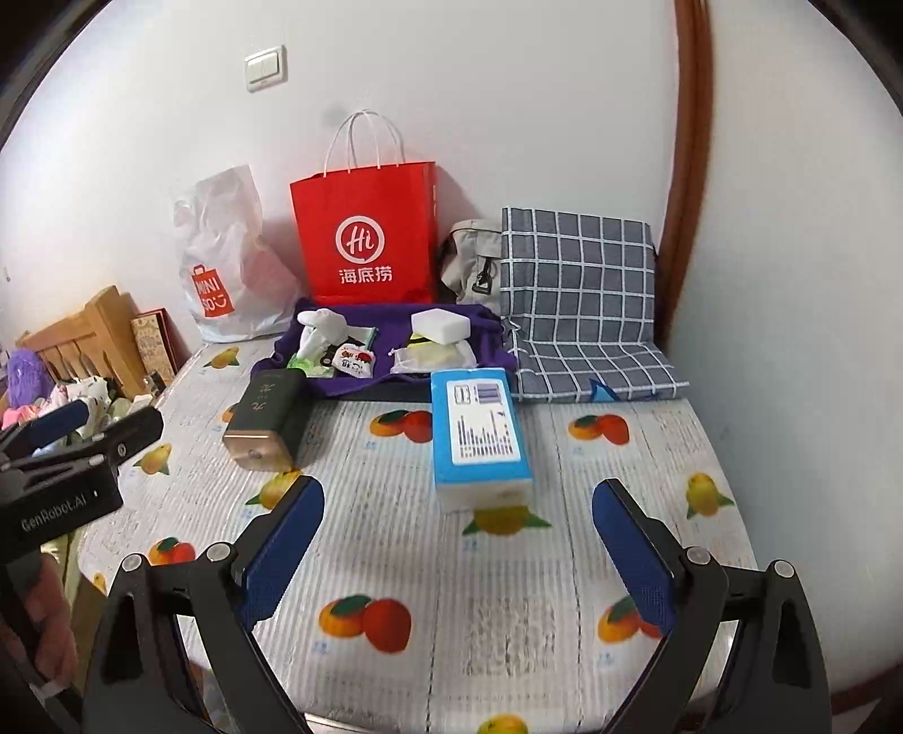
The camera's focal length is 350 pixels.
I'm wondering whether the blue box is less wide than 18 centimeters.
Yes

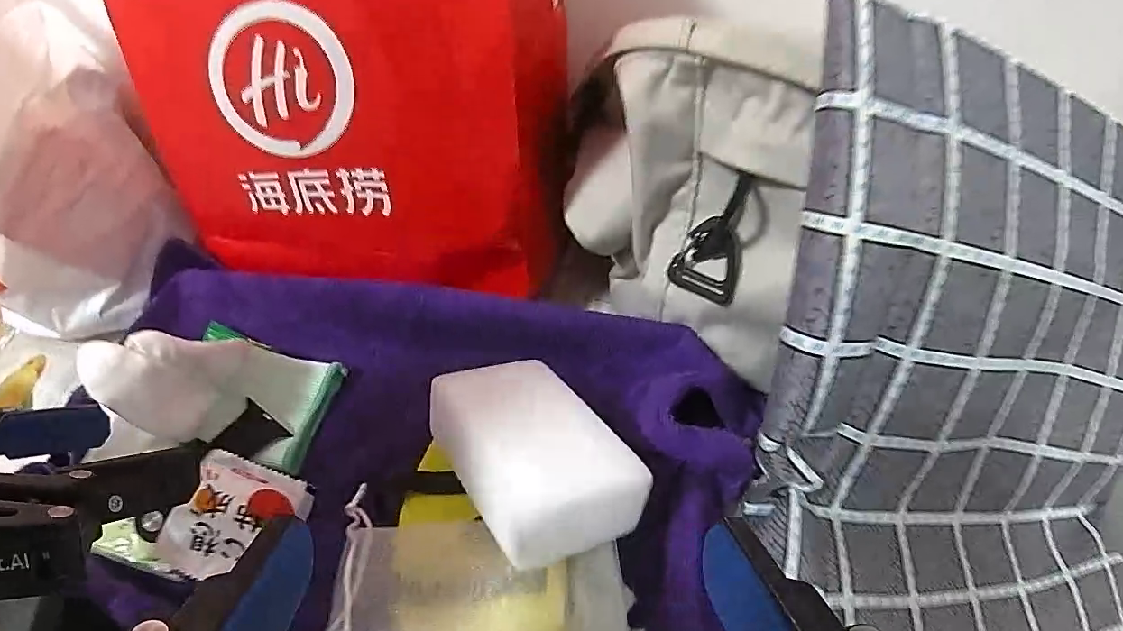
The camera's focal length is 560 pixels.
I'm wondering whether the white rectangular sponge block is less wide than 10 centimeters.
Yes

